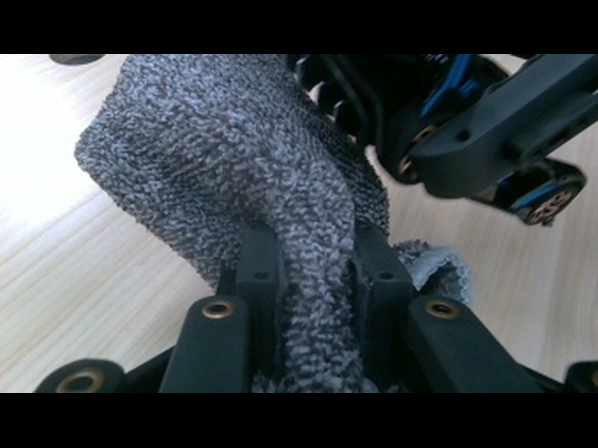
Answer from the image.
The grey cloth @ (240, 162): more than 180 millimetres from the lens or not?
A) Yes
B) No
B
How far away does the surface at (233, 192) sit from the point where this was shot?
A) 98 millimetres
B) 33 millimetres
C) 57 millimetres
A
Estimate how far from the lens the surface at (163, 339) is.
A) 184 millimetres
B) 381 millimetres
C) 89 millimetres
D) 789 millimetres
A
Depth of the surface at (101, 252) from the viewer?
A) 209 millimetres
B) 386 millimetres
A
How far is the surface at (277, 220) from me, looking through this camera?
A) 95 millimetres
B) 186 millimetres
A
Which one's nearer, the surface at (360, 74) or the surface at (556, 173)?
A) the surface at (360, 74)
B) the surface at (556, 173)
A
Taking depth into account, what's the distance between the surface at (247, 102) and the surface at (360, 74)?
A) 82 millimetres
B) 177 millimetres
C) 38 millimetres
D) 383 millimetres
C
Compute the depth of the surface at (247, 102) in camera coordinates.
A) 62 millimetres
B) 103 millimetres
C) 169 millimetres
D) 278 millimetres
B
